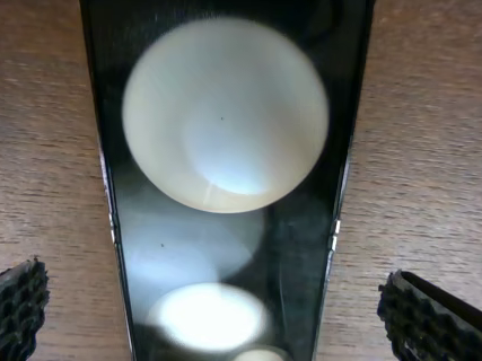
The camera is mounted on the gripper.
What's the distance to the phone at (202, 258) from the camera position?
12.2 cm
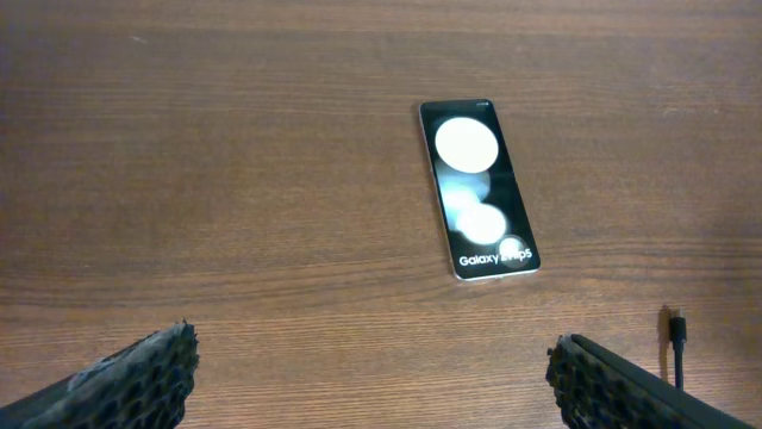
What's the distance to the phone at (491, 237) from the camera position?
30.9 cm
